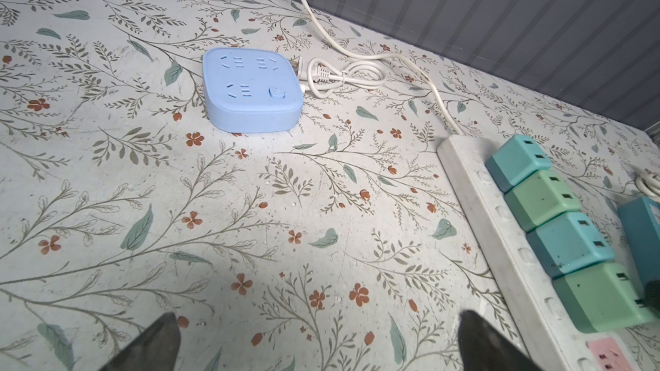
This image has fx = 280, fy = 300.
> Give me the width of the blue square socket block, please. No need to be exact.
10 centimeters
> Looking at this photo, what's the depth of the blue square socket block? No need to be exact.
28 centimeters
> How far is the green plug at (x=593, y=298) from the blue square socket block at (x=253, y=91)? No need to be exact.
34 centimeters
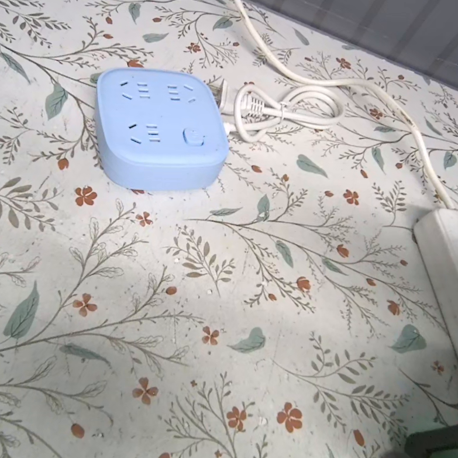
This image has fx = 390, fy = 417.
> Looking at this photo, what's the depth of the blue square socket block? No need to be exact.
30 centimeters
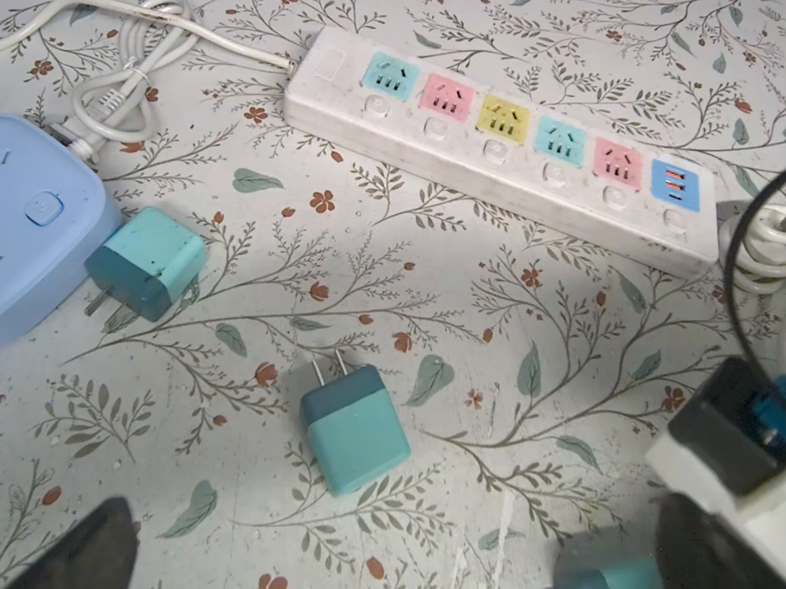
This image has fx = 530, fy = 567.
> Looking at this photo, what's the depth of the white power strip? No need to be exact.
35 centimeters
